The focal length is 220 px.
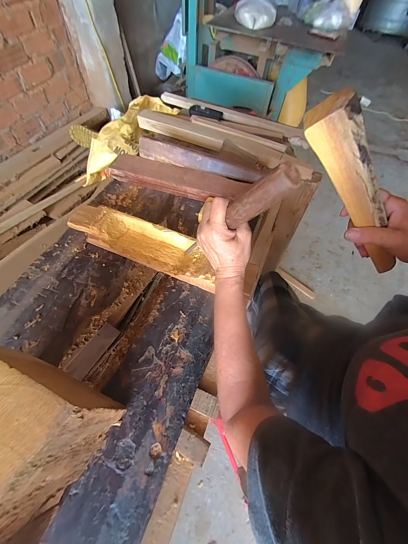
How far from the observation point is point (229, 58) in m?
1.501

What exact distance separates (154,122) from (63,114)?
1101mm

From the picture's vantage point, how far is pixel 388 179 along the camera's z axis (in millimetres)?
1841

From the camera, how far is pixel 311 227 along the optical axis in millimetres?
1448

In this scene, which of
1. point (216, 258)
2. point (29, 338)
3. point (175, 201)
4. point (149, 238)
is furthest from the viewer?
point (175, 201)

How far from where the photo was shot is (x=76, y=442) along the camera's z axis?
0.246 m

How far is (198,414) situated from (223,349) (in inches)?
6.82

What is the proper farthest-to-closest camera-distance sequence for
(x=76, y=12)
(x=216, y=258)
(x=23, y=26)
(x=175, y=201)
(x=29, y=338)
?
(x=76, y=12)
(x=23, y=26)
(x=175, y=201)
(x=29, y=338)
(x=216, y=258)

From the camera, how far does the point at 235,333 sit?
1.016 feet

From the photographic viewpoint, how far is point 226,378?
0.292m

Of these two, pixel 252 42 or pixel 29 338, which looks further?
pixel 252 42

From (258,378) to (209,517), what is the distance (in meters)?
0.858

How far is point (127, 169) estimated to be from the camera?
1.832 ft

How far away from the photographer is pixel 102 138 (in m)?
1.108

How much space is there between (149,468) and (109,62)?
186.8cm

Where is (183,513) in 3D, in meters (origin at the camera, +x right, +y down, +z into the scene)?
(-0.071, 0.834, 0.764)

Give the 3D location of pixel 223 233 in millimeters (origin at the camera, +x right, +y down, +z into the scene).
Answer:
(27, -52, 300)

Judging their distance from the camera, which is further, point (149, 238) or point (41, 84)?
point (41, 84)

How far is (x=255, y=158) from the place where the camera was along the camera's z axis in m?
0.648

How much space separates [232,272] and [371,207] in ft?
0.619

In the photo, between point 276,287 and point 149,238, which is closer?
point 149,238

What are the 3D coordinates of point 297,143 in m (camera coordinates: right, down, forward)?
(0.293, -0.405, 0.695)

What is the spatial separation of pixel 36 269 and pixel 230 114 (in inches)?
29.05
